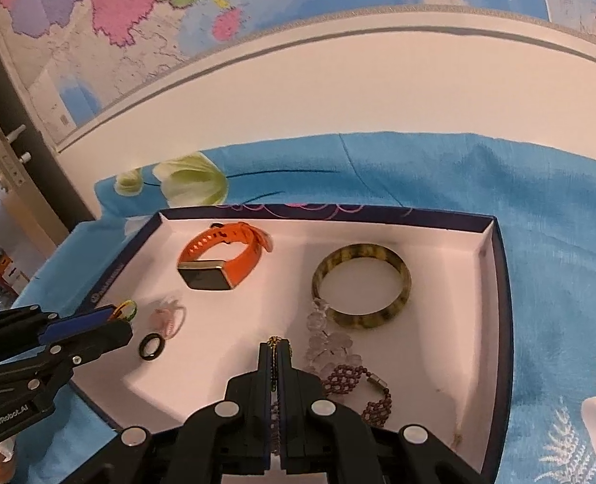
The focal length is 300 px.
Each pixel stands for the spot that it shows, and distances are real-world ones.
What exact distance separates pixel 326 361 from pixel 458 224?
0.391 ft

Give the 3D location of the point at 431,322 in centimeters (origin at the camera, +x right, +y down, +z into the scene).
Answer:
(7.6, 4.3, 15.1)

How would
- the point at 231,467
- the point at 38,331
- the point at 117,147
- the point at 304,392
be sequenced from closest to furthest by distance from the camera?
1. the point at 231,467
2. the point at 304,392
3. the point at 38,331
4. the point at 117,147

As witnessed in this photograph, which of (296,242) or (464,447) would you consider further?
(296,242)

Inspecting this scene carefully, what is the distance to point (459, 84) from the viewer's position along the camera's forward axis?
19.0 centimetres

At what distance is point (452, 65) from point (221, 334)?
268 mm

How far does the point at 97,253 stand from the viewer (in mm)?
323

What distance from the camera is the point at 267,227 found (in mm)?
237

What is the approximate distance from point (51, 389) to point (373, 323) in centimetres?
17.5

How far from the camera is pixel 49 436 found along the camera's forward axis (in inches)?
5.35

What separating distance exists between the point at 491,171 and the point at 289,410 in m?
0.23

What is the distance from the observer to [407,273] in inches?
6.67

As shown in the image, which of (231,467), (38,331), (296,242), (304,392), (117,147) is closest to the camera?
(231,467)

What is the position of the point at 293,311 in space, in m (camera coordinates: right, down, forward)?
(-0.002, 0.043, 0.181)

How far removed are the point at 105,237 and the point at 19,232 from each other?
1.532 ft

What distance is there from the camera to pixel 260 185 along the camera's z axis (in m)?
0.31

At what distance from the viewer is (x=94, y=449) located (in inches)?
5.04

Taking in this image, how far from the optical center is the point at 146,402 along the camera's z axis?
153 mm

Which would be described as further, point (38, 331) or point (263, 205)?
point (263, 205)

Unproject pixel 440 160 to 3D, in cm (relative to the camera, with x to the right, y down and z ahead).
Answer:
(11.9, -7.0, 22.1)

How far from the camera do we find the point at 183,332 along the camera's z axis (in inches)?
7.50

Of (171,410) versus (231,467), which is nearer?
(231,467)

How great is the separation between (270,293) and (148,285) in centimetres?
12.3
